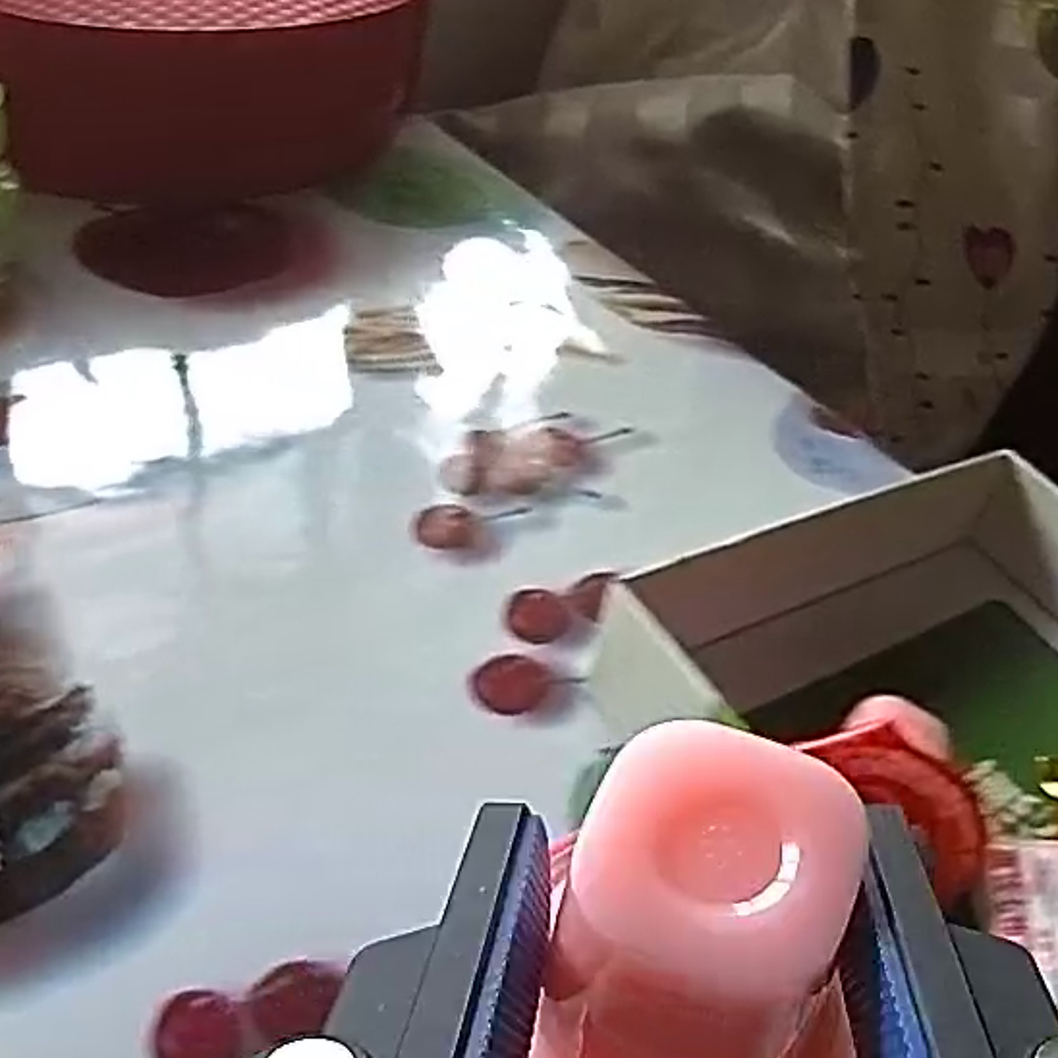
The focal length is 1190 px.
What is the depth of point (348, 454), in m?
0.330
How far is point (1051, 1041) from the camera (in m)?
0.078
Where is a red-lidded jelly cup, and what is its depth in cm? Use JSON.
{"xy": [912, 771], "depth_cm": 22.9}
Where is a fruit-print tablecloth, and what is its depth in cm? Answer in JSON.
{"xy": [226, 481], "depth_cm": 30.9}
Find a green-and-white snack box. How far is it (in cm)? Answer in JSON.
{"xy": [1047, 539], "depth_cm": 34.0}
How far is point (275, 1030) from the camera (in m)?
0.198
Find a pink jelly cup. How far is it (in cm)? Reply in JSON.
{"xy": [713, 945], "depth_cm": 9.4}
